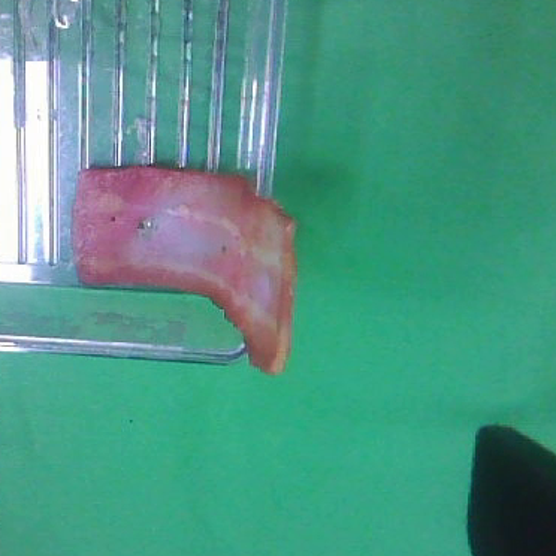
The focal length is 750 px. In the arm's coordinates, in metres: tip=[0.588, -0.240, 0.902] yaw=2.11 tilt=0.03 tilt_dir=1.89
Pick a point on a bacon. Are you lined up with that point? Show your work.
Bacon: at (184, 230)
Spot straight below the gripper: (195, 235)
Gap right in the image ≈ -0.004 m
Gap up in the image ≈ 0.001 m
Image right, in the arm's axes = (cos(yaw), sin(yaw)) = (cos(2.11), sin(2.11)) = (-0.513, 0.858)
Image up, in the arm's axes = (-sin(yaw), cos(yaw)) = (-0.858, -0.513)
Move = gap right * image right + gap up * image up = -0.004 * (-0.513, 0.858) + 0.001 * (-0.858, -0.513) = (0.001, -0.004) m
Target = tip + move = (0.588, -0.240) + (0.001, -0.004) = (0.589, -0.244) m
Length of the move = sqrt(0.001^2 + (-0.004)^2) = 0.004 m
Lined up (within 0.02 m)? 0.004 < 0.02, so yes
